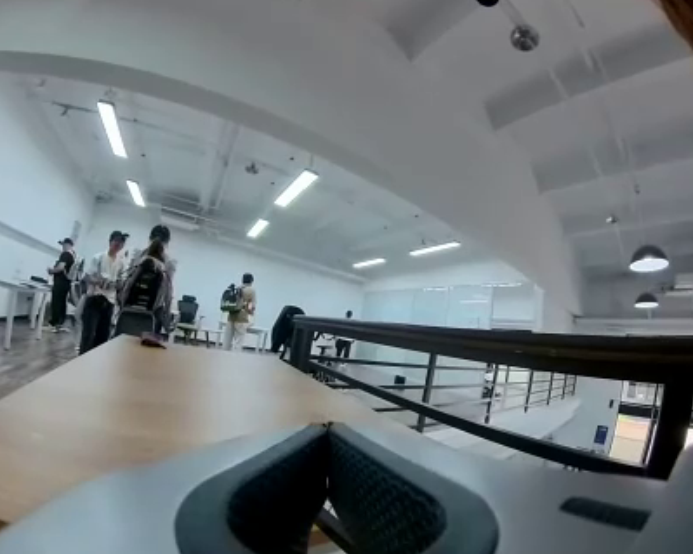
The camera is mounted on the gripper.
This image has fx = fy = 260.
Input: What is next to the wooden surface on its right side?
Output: A black metal railing is next to the wooden surface.
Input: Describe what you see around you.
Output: You are in a bright, white-walled indoor space with a high ceiling, long ceiling lights and a black metal railing. A light wooden surface stretches out in front of your gripper. Several people are standing farther back, some of them wearing backpacks, with tables and chairs around them.
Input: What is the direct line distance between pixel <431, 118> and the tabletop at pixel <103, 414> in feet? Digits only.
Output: 10
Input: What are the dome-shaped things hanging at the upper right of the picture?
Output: Pendant lamps
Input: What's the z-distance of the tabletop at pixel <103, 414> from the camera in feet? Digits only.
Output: 1
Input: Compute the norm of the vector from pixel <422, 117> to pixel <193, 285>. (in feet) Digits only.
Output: 19
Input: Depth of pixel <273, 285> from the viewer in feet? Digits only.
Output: 21
